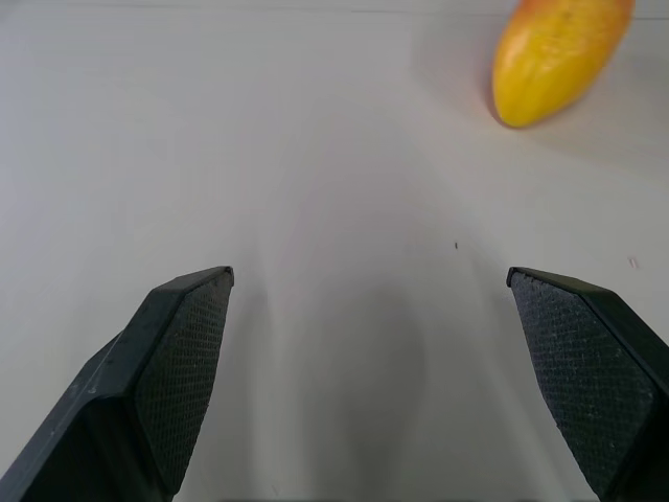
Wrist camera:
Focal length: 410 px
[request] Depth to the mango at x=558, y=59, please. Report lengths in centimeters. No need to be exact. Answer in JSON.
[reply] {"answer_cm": 17}
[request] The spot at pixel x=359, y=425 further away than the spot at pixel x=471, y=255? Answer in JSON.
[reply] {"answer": false}
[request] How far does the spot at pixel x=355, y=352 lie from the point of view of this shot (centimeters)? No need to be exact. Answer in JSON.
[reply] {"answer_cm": 12}
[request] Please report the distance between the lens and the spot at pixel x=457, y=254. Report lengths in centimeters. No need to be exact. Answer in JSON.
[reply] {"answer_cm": 14}
